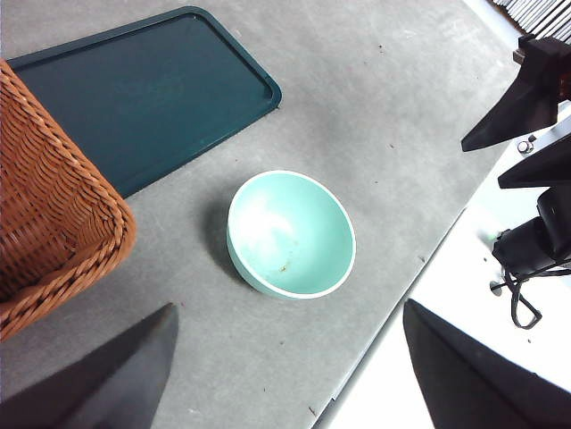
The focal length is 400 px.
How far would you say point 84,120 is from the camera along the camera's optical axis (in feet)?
1.218

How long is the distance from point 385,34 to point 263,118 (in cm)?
32.9

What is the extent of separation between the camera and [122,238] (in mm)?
279

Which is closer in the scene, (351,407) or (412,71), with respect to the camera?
(351,407)

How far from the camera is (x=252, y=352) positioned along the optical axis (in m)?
0.345

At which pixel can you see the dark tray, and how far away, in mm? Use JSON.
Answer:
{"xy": [144, 99], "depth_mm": 409}

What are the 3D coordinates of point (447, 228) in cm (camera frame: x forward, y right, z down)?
(51.8, 19.7, 1.7)

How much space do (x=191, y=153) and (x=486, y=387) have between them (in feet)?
1.194

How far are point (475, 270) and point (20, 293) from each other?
46.7 centimetres

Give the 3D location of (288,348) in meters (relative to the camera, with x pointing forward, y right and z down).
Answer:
(0.360, -0.003, 0.118)

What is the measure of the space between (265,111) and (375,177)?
0.157m

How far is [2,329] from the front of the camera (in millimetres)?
227

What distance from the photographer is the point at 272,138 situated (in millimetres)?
463

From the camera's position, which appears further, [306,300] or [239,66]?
[239,66]

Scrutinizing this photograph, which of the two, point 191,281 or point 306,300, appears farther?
point 306,300

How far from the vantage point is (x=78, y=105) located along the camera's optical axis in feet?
1.232

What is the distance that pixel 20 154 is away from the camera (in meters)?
0.307

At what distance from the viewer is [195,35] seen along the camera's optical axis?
1.577 feet
